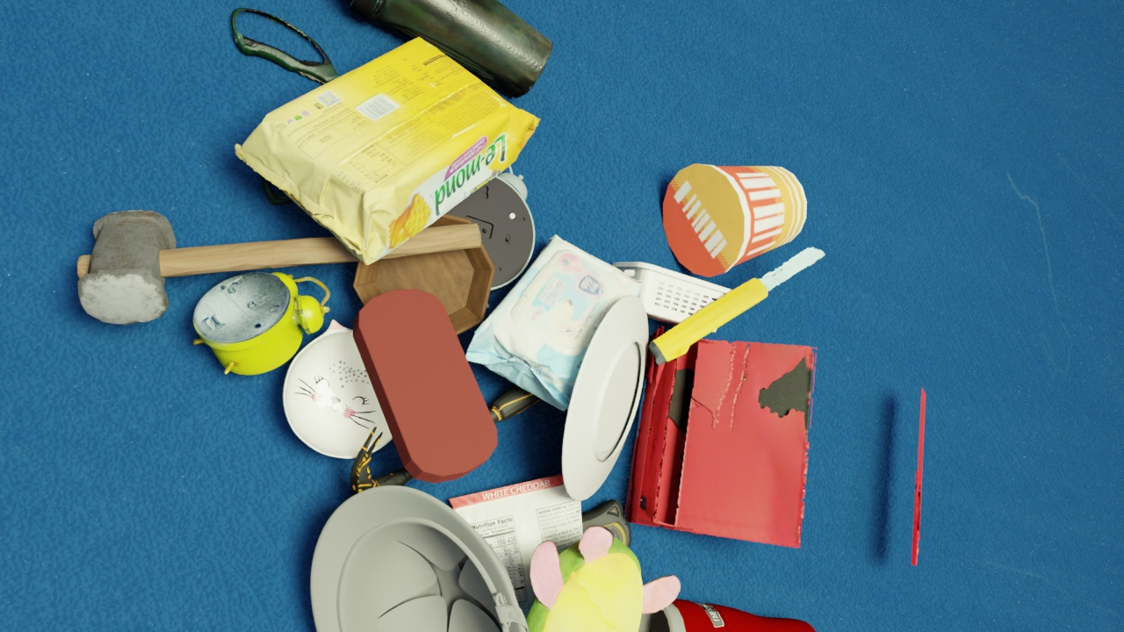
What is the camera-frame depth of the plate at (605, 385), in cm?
79.3
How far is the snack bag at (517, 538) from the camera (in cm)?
79.5
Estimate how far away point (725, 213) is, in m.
0.861
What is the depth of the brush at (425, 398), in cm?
70.7
